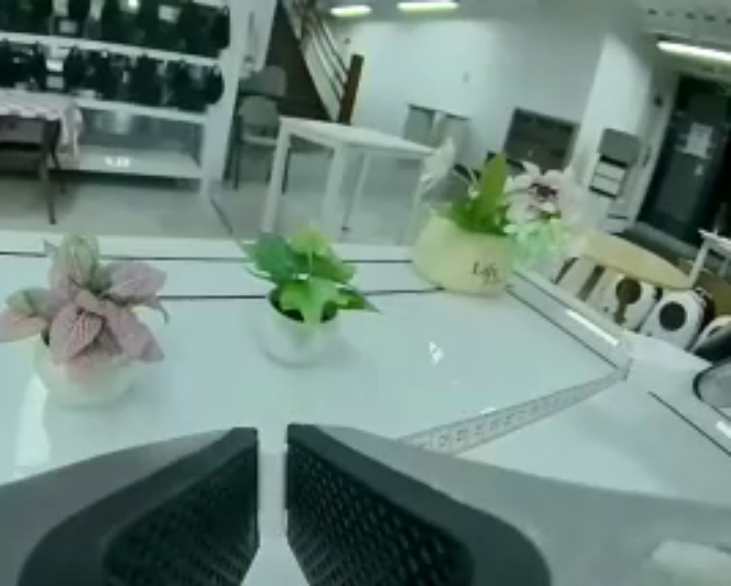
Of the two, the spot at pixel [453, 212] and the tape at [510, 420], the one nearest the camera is the tape at [510, 420].
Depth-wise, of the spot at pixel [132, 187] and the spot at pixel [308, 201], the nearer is the spot at pixel [132, 187].
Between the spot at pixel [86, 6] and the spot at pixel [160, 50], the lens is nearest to the spot at pixel [86, 6].
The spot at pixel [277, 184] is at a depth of 2.45 m.
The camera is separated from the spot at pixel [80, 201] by 2.22 m.
